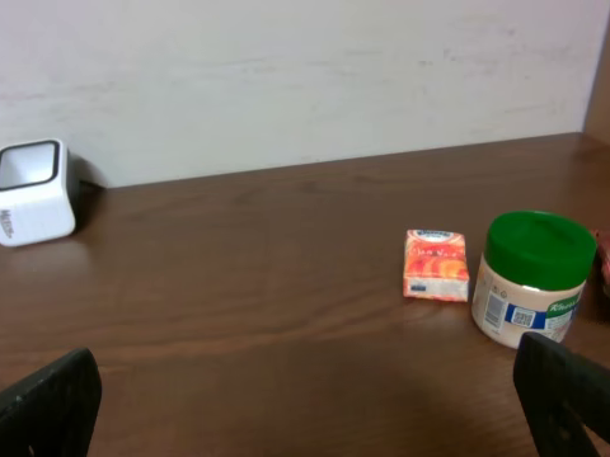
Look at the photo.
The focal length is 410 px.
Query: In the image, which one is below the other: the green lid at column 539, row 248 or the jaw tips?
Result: the jaw tips
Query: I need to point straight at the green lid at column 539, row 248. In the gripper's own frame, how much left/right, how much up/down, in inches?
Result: right by 6.3 inches; down by 2.1 inches
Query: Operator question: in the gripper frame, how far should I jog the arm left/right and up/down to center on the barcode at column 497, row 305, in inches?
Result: right by 5.6 inches; down by 4.0 inches
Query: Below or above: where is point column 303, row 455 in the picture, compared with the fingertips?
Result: below
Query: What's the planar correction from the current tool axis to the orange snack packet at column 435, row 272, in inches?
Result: right by 4.4 inches; down by 4.1 inches
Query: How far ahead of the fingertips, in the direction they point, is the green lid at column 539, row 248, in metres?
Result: 0.170 metres
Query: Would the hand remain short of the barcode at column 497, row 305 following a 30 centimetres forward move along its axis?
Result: no
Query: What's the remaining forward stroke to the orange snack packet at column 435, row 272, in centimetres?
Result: 22.4 centimetres
